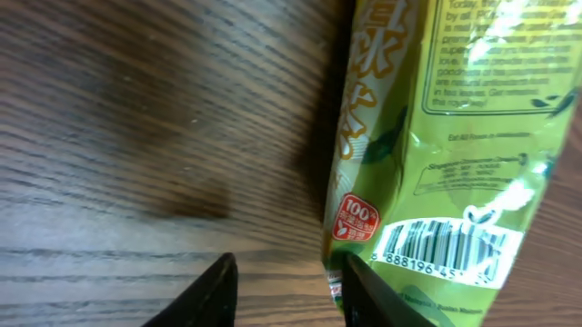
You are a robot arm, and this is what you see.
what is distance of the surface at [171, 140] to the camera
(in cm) 9.7
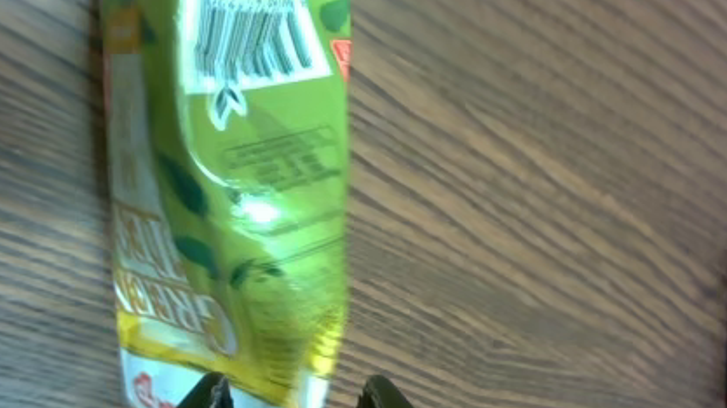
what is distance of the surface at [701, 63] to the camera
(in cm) 27.3
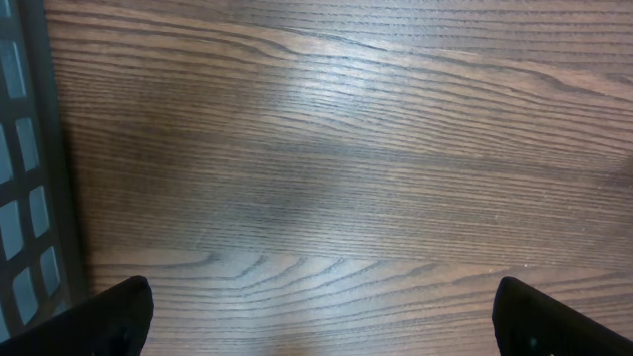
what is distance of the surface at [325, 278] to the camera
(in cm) 26.8
